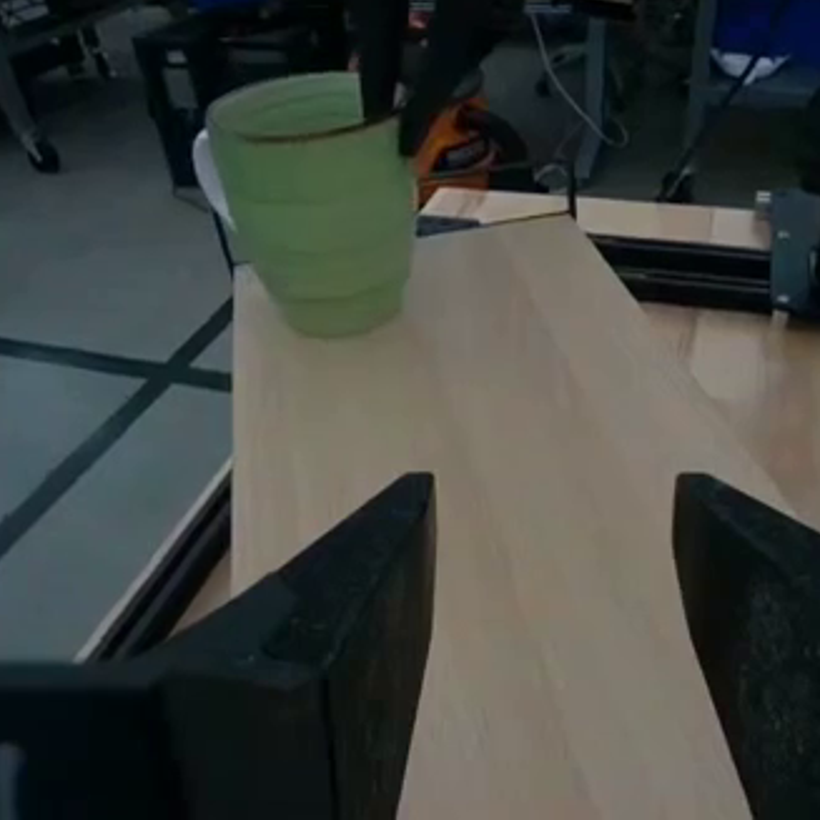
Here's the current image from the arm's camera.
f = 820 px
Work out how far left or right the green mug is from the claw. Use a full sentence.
The left/right displacement of the green mug relative to the tool tip is 3 inches to the left.
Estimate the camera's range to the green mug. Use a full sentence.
From where the picture was taken, the green mug is about 13 inches away.
